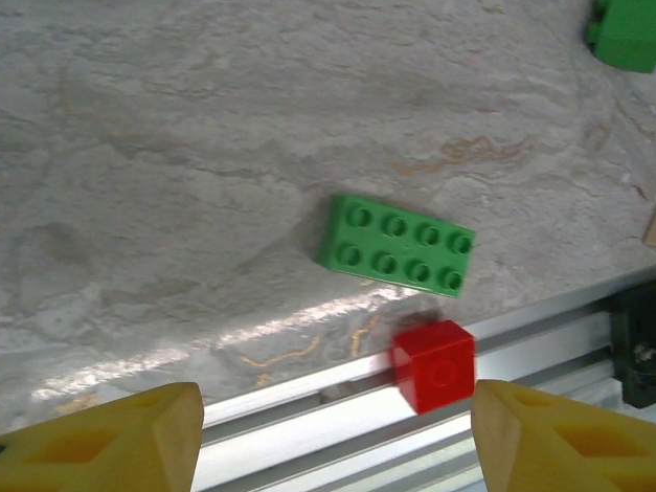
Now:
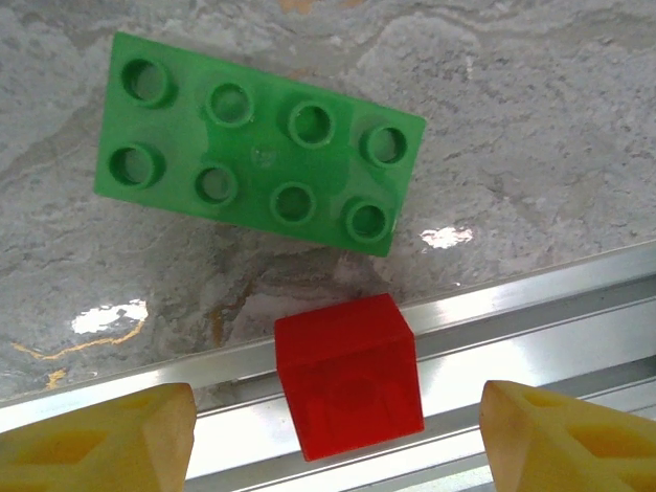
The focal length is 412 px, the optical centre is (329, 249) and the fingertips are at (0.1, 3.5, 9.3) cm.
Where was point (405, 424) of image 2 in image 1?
[467, 391]
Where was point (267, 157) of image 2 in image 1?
[409, 250]
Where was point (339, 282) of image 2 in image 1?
[421, 315]
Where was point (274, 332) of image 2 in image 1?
[390, 343]
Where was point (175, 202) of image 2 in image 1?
[365, 273]
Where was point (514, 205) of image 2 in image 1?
[508, 270]
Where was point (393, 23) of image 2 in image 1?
[450, 180]
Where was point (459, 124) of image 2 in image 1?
[480, 228]
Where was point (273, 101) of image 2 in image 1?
[414, 226]
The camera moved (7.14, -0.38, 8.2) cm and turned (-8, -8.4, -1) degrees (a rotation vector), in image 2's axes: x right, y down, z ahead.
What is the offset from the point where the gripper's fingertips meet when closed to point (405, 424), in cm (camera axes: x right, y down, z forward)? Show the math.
Match in image 1: (467, 391)
Lens distortion: small
With the camera's turn undone = (467, 391) rotated by (8, 8.4, 1) degrees = (529, 339)
Disparity in x = 529 − 405 = 124 px
Pixels from centre = 529 − 329 = 200 px
Depth = (focal length × move right − pixels from centre × move ahead) ÷ disparity = (412 × 7.14 − 200 × 8.2) ÷ 124 = (2941.68 − 1640) ÷ 124 = 1301.68 ÷ 124 = 10.5 cm
Right of the camera = (x − centre x) × depth ÷ focal length = (405 − 329) × 10.5 ÷ 412 = 1.9 cm
Down from the camera = (y − centre y) × depth ÷ focal length = (424 − 249) × 10.5 ÷ 412 = 4.5 cm
From the fingertips = (right, down, depth) − fingertips = (1.9, 4.5, 10.5) − (0.1, 3.5, 9.3) = (1.8, 1.0, 1.2) cm
Between the fingers? maybe
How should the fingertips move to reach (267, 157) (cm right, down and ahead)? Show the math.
Match in image 1: (409, 250)
Lens distortion: small
With the camera's turn undone = (409, 250) rotated by (8, 8.4, 1) degrees = (476, 193)
Disparity in x = 476 − 267 = 209 px
Pixels from centre = 476 − 329 = 147 px
Depth = (focal length × move right − pixels from centre × move ahead) ÷ disparity = (412 × 7.14 − 147 × 8.2) ÷ 209 = (2941.68 − 1205.4) ÷ 209 = 1736.28 ÷ 209 = 8.3 cm
Right of the camera = (x − centre x) × depth ÷ focal length = (267 − 329) × 8.3 ÷ 412 = -1.2 cm
Down from the camera = (y − centre y) × depth ÷ focal length = (157 − 249) × 8.3 ÷ 412 = -1.9 cm
From the fingertips = (right, down, depth) − fingertips = (-1.2, -1.9, 8.3) − (0.1, 3.5, 9.3) = (-1.3, -5.4, -1.0) cm
Between the fingers? no
